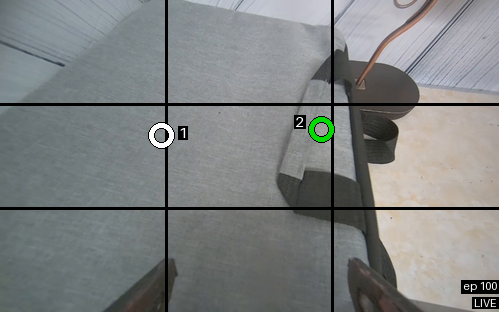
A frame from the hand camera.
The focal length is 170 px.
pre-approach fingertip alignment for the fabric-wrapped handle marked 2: Right: 6.3 centimeters, up: 4.0 centimeters
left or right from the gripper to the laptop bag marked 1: Left
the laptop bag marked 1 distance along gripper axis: 8.5 centimeters
